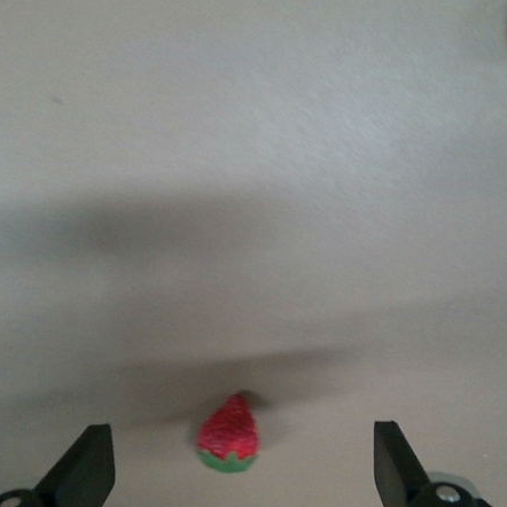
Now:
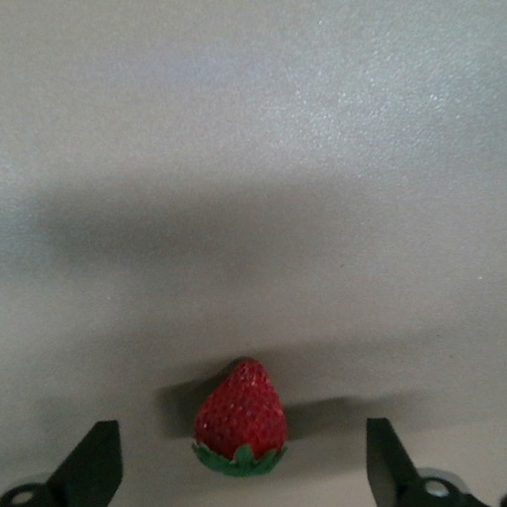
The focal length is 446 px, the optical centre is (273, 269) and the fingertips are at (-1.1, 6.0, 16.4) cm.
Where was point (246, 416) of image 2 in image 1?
[234, 433]
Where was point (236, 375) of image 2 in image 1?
[229, 406]
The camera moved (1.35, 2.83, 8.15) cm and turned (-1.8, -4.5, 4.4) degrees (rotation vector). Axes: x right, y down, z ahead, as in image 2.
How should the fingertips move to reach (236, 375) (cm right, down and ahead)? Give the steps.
Match in image 1: (229, 406)
Lens distortion: small
With the camera's turn undone = (229, 406) rotated by (1.8, 4.5, -4.4) degrees = (274, 392)
Shift in x = 274 - 236 = 38 px
Pixels from centre = 274 - 273 = 1 px
Depth = (focal length * move right - pixels from centre * move ahead) / shift = (446 * 1.35 - 1 * 8.15) / 38 = (602.1 - 8.15) / 38 = 593.95 / 38 = 15.6 cm
Right of the camera = (x - centre x) * depth / focal length = (236 - 273) * 15.6 / 446 = -1.3 cm
Down from the camera = (y - centre y) * depth / focal length = (375 - 269) * 15.6 / 446 = 3.7 cm
Offset = (right, down, depth) - fingertips = (-1.3, 3.7, 15.6) - (-1.1, 6.0, 16.4) = (-0.2, -2.3, -0.8) cm
Would the fingertips close on that exact spot? no
